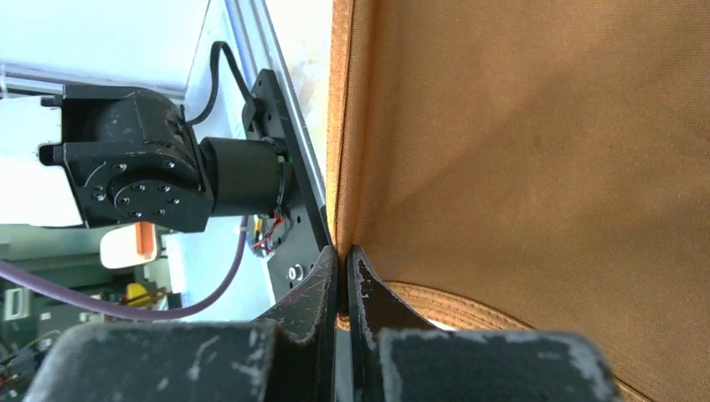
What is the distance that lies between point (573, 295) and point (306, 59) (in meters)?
0.24

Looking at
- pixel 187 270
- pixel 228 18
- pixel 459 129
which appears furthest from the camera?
pixel 187 270

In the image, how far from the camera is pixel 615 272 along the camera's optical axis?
0.462ft

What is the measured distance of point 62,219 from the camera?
21.5cm

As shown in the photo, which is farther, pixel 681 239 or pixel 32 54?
pixel 32 54

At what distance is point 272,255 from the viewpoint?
13.04 inches

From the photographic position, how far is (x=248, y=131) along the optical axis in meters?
0.35

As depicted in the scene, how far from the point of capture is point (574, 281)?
15.2cm

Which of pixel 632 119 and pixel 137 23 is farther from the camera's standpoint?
pixel 137 23

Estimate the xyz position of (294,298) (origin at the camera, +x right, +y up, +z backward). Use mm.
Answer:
(-15, -24, -91)

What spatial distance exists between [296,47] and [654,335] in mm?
287

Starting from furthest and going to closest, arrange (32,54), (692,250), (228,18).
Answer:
(32,54), (228,18), (692,250)

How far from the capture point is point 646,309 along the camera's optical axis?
0.13m

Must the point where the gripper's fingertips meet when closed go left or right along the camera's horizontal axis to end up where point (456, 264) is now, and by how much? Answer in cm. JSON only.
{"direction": "right", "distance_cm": 5.3}

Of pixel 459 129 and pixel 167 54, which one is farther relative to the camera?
pixel 167 54

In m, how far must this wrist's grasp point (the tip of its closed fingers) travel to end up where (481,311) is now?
0.08

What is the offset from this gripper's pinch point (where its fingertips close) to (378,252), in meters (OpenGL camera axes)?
(0.015, -0.002, -0.019)

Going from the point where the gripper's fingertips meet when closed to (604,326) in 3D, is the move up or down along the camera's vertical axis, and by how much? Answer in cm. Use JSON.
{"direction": "down", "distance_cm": 2.9}

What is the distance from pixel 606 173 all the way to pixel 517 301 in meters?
0.07

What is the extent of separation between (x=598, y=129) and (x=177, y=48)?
1.828 ft

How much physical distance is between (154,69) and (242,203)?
0.40m

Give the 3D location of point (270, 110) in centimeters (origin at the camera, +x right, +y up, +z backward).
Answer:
(-7.5, 8.2, -31.6)

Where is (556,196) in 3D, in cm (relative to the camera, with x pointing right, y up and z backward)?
(8.5, 0.3, -15.3)

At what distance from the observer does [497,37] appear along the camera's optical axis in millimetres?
157

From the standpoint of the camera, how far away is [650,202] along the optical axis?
0.428ft

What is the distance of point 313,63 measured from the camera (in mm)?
276

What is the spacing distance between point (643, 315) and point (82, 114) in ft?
0.99
